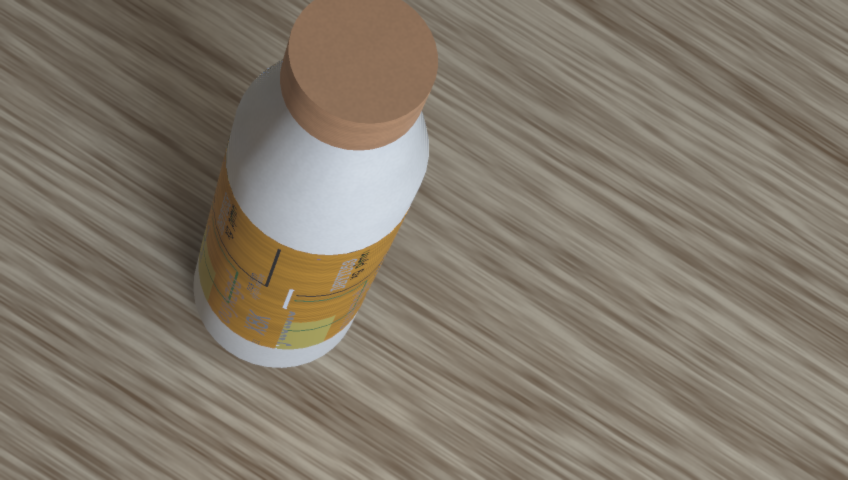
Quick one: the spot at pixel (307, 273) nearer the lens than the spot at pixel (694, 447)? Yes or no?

Yes.

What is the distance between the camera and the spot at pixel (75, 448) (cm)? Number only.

49.2

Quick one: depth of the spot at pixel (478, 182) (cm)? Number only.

54.0

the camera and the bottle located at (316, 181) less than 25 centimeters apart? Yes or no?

No.

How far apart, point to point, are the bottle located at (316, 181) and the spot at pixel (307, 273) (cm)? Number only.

4.0

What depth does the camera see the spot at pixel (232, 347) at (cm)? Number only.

50.5

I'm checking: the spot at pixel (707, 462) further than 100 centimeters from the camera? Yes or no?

No.

